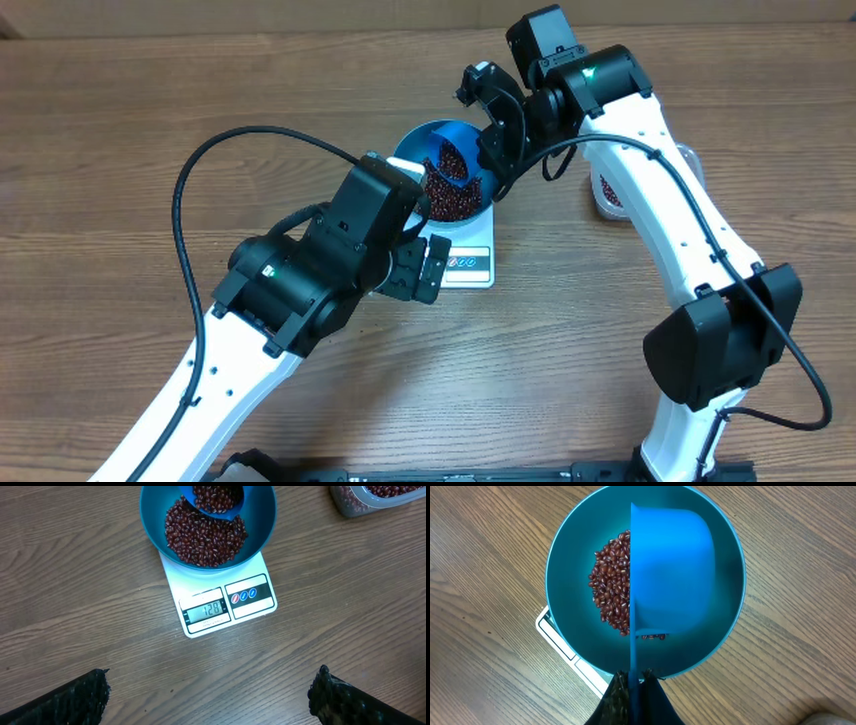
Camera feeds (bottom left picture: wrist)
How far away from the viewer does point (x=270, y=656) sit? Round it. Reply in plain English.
The depth is 14 inches.
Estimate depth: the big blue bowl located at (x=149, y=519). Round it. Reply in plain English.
11 inches.
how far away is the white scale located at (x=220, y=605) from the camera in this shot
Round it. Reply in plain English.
13 inches from the camera.
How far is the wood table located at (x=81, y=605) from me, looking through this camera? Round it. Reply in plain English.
Estimated at 13 inches.
